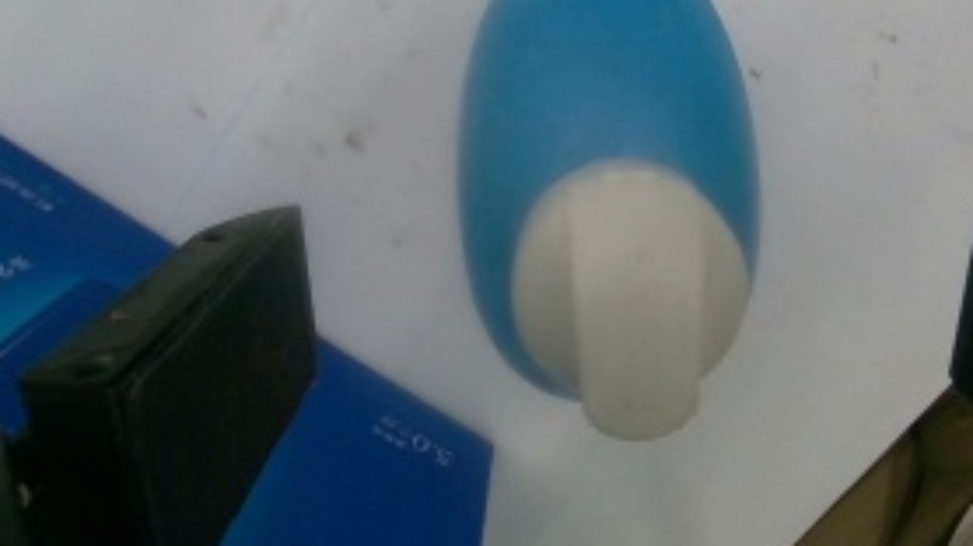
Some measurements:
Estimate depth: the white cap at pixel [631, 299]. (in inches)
about 3.8 inches

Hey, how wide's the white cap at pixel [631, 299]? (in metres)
about 0.032 metres

